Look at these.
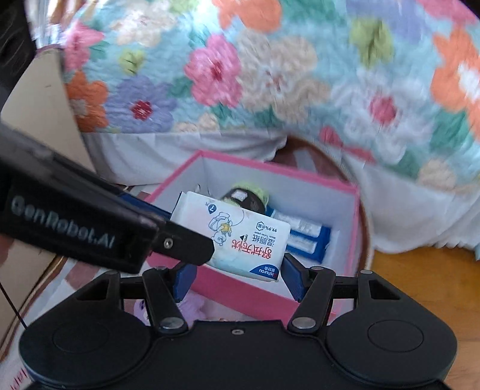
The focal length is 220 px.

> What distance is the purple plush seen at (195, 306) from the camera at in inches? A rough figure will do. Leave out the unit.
11
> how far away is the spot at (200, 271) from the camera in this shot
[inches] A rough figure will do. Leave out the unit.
10
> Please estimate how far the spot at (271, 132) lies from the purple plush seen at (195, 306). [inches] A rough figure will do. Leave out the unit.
13
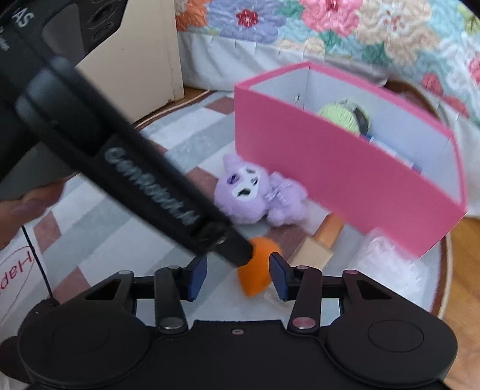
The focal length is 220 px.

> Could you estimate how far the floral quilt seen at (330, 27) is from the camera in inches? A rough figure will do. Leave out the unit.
12
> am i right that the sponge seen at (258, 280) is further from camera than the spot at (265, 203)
Nope.
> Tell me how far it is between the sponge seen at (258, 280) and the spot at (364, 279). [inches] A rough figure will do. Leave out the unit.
4
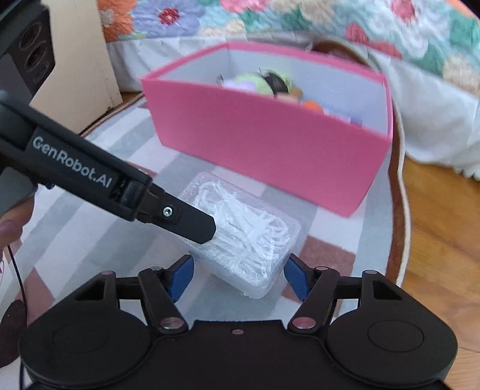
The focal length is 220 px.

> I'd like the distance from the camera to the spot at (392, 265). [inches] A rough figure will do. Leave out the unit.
7
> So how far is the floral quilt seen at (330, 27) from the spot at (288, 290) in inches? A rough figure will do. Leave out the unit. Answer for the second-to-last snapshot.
19
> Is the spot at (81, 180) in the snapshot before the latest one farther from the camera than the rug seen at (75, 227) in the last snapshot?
Yep.
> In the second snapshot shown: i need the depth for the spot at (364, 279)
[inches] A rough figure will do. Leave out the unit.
3
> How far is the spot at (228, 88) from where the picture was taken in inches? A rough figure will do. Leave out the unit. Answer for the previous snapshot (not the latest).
18
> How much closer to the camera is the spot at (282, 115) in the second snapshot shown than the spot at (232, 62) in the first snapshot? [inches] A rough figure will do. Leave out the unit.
4
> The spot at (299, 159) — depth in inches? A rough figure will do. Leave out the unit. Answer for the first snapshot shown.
18
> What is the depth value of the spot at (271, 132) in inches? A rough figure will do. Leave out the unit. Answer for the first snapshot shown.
16
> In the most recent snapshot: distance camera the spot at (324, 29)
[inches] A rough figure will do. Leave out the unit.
11
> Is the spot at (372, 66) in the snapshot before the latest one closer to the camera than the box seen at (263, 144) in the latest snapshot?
Nope.
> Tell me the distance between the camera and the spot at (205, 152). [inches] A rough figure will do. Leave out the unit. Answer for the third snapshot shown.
11
